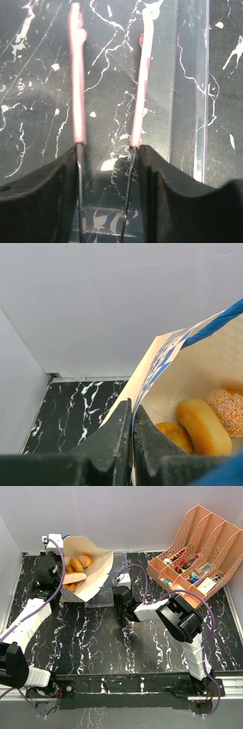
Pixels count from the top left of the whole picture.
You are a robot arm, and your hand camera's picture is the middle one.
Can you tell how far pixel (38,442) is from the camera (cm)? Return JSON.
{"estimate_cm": 53.2}
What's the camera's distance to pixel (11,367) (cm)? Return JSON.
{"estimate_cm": 56.2}
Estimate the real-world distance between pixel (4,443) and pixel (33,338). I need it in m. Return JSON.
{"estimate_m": 0.222}
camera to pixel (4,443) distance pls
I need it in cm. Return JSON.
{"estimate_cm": 52.7}
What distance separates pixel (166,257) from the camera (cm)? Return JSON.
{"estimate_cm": 41.9}
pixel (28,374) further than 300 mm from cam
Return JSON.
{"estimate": true}
